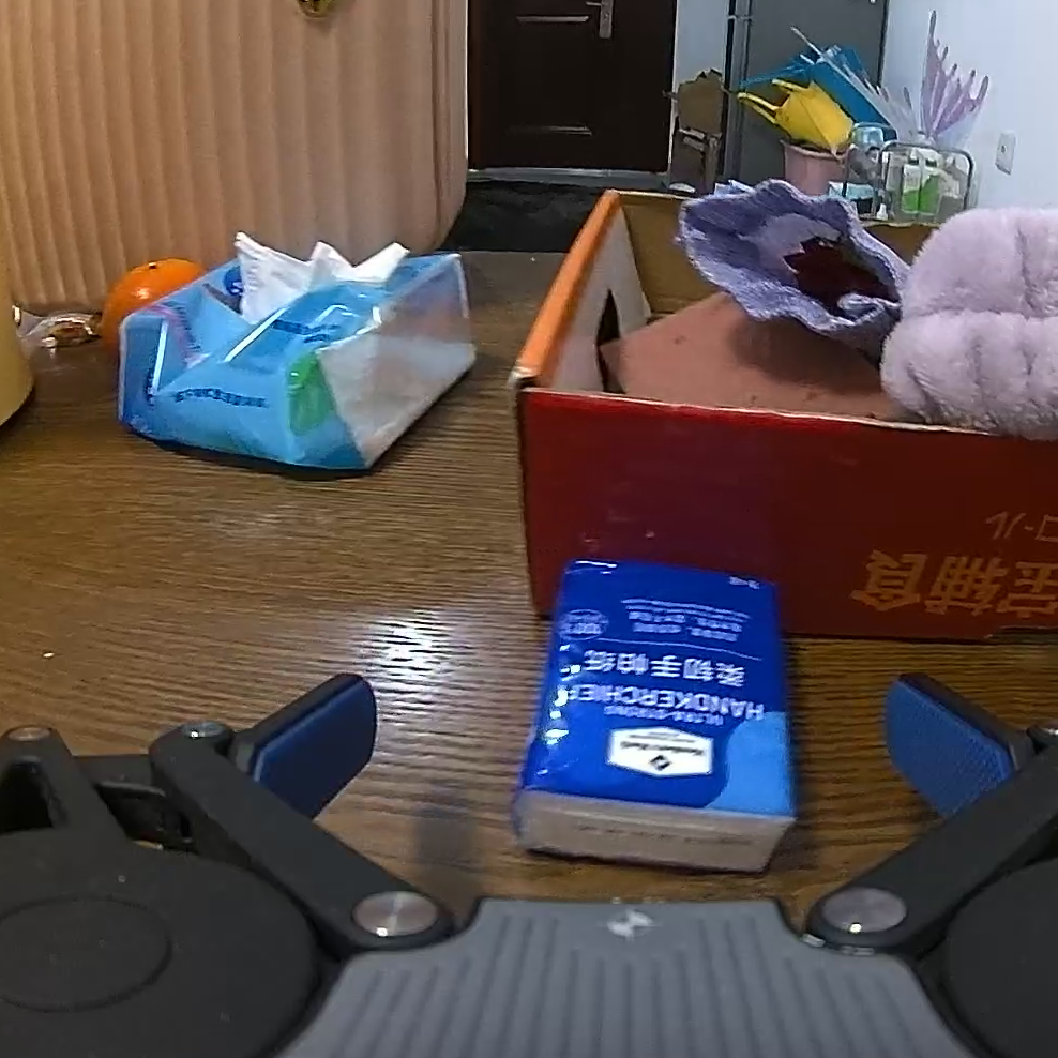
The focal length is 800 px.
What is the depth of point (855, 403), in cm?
22.5
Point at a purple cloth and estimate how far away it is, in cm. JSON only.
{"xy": [788, 262], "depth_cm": 24.6}
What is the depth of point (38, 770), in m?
0.073
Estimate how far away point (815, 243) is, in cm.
24.0
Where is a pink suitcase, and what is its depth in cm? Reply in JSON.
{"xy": [210, 91], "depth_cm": 32.9}
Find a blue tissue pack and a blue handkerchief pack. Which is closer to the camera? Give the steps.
Blue tissue pack: pixel (296, 359), depth ≈ 26.9 cm
Blue handkerchief pack: pixel (660, 712), depth ≈ 15.9 cm
Depths: 15.9 < 26.9
Answer: blue handkerchief pack
